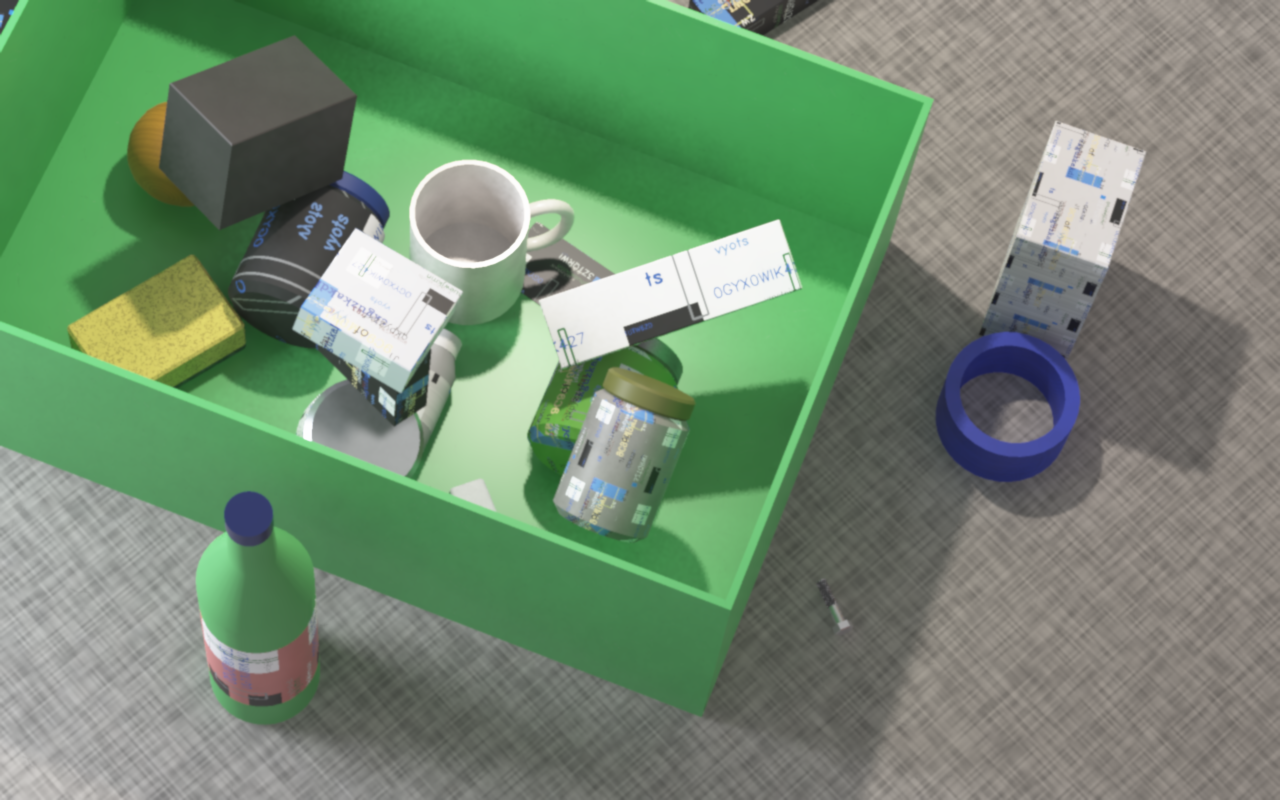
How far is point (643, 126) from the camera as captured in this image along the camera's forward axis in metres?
2.488

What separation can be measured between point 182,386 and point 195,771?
0.286 meters

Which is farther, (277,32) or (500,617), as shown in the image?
(277,32)

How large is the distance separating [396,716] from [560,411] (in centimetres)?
23.9

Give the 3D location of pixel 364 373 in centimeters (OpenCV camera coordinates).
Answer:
(-18.8, -1.8, 231.0)

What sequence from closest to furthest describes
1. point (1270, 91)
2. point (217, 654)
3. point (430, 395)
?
1. point (217, 654)
2. point (430, 395)
3. point (1270, 91)

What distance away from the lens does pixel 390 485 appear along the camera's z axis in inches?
85.97

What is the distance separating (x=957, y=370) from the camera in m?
2.422

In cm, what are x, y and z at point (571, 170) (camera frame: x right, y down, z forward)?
(-5.1, -17.0, 251.5)

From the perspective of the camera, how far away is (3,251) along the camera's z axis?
2.457 m

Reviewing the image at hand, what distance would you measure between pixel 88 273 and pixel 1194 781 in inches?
34.22

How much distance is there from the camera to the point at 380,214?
242.5cm

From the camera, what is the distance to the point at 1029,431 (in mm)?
2459

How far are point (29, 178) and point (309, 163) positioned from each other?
9.12 inches

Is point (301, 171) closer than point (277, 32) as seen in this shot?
Yes

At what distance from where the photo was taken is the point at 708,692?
2308mm

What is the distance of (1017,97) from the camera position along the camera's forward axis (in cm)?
256.8
